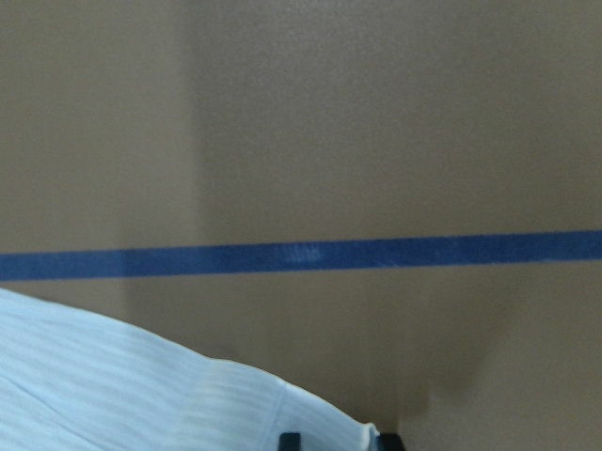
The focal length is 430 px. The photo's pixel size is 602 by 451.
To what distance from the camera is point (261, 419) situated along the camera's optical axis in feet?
0.497

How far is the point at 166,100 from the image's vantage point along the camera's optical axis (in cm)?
14.7

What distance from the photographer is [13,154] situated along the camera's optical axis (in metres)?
0.151

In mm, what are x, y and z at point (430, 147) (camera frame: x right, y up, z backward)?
(42, 26, -144)

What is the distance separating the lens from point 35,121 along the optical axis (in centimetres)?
15.0

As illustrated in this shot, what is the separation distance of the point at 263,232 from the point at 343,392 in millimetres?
63

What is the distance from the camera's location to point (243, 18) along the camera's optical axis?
143 mm

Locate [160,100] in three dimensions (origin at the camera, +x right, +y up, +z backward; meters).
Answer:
(-0.048, 0.042, -0.147)

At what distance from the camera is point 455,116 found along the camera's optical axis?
143 millimetres

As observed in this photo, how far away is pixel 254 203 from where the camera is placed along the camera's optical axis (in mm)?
149

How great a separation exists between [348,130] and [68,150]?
3.81 inches

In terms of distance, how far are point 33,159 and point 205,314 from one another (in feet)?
0.265

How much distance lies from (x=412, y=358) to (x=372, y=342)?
0.015 m

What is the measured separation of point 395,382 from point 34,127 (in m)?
0.154

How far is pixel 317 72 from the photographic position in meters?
0.144

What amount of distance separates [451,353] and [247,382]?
7.1 centimetres

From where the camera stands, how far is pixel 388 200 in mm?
147

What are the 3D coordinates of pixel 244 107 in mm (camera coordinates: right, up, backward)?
(-20, 39, -146)
